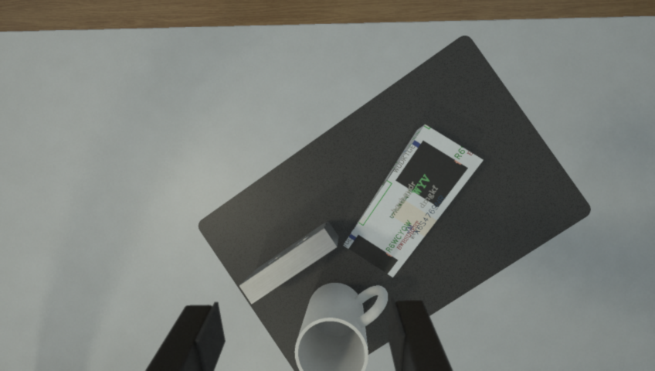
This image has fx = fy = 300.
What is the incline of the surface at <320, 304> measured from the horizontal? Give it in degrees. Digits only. 90
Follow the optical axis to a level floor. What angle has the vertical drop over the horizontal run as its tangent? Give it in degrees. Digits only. 86
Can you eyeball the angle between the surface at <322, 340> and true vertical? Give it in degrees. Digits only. 0
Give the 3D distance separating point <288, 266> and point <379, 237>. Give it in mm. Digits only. 112
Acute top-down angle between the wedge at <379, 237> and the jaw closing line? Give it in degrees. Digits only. 56
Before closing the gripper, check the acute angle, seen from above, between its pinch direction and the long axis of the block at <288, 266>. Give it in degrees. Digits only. 33
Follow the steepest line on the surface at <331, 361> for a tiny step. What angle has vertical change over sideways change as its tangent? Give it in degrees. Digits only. 90
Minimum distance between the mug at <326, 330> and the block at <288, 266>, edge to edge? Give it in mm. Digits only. 39
